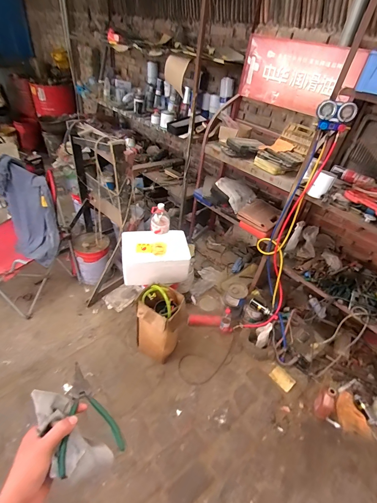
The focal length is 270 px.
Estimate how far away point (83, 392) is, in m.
0.424
